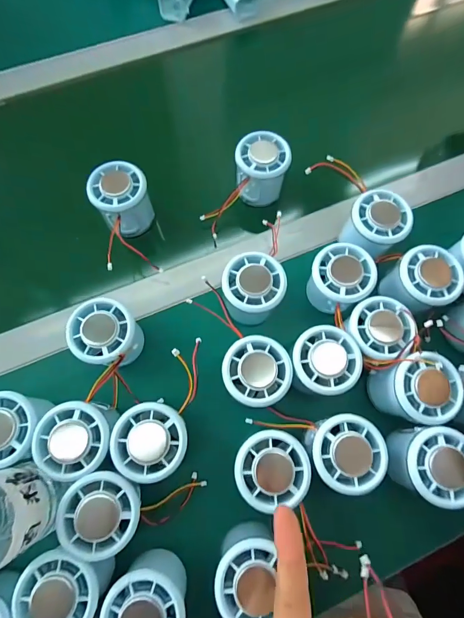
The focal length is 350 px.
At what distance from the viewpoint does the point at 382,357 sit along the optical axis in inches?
11.55

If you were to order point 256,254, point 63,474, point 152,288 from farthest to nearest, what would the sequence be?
point 152,288 → point 256,254 → point 63,474

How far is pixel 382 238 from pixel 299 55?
1.651 feet

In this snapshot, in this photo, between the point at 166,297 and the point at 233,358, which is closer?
the point at 233,358

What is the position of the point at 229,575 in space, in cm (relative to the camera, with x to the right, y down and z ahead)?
(-0.2, 18.7, 24.4)

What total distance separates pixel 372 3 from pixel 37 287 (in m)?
1.100

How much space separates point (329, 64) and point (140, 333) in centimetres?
61.6

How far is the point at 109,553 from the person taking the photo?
24.7 cm

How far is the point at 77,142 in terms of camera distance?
1094mm

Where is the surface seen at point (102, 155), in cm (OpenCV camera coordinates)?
(-42.7, -50.7, 114.7)

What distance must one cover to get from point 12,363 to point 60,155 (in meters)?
0.959

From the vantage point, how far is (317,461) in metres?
0.267

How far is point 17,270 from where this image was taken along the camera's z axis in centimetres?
105.1

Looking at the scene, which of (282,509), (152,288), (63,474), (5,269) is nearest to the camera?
(282,509)

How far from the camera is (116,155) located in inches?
44.17

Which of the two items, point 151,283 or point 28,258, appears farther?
point 28,258

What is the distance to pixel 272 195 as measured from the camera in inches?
15.90

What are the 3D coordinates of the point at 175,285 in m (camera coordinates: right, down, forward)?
(-0.058, -0.025, 0.359)

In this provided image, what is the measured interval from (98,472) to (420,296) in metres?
0.304

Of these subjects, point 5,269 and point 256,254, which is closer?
point 256,254

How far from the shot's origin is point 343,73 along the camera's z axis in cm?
63.5

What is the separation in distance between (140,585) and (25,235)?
109.7 cm

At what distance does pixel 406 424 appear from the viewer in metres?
0.311
